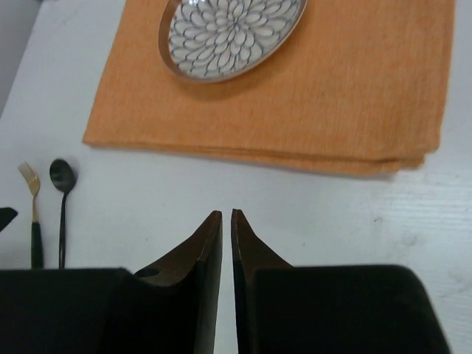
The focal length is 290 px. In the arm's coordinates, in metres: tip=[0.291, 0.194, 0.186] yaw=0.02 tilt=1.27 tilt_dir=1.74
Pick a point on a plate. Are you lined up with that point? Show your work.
Plate: pixel (212, 40)
Going straight down, the gripper lands at: (301, 250)
Error right in the picture ≈ -0.088 m
Error up in the picture ≈ 0.276 m
Picture right, in the arm's axes = (cos(yaw), sin(yaw)) = (cos(0.02), sin(0.02)) = (1.000, 0.020)
Picture up, in the arm's axes = (-sin(yaw), cos(yaw)) = (-0.020, 1.000)
Move = error right · picture right + error up · picture up = -0.088 · (1.000, 0.020) + 0.276 · (-0.020, 1.000) = (-0.094, 0.274) m
Target = tip + move = (0.291, 0.194) + (-0.094, 0.274) = (0.197, 0.468) m
Length of the move = √((-0.094)² + 0.274²) = 0.290 m
Lined up (within 0.02 m)? 0.290 ≥ 0.02, so no
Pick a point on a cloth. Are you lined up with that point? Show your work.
Cloth: pixel (348, 99)
Going straight down, the gripper lands at: (301, 250)
Error right in the picture ≈ 0.065 m
Error up in the picture ≈ 0.142 m
Picture right, in the arm's axes = (cos(yaw), sin(yaw)) = (cos(0.02), sin(0.02)) = (1.000, 0.020)
Picture up, in the arm's axes = (-sin(yaw), cos(yaw)) = (-0.020, 1.000)
Move = error right · picture right + error up · picture up = 0.065 · (1.000, 0.020) + 0.142 · (-0.020, 1.000) = (0.062, 0.143) m
Target = tip + move = (0.291, 0.194) + (0.062, 0.143) = (0.353, 0.337) m
Length of the move = √(0.062² + 0.143²) = 0.156 m
Lined up (within 0.02 m)? 0.156 ≥ 0.02, so no
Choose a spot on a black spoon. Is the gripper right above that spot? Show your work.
Black spoon: pixel (63, 177)
Going straight down, the gripper lands at: (301, 250)
Error right in the picture ≈ -0.344 m
Error up in the picture ≈ 0.124 m
Picture right, in the arm's axes = (cos(yaw), sin(yaw)) = (cos(0.02), sin(0.02)) = (1.000, 0.020)
Picture up, in the arm's axes = (-sin(yaw), cos(yaw)) = (-0.020, 1.000)
Move = error right · picture right + error up · picture up = -0.344 · (1.000, 0.020) + 0.124 · (-0.020, 1.000) = (-0.346, 0.117) m
Target = tip + move = (0.291, 0.194) + (-0.346, 0.117) = (-0.055, 0.311) m
Length of the move = √((-0.346)² + 0.117²) = 0.365 m
Lined up (within 0.02 m)? 0.365 ≥ 0.02, so no
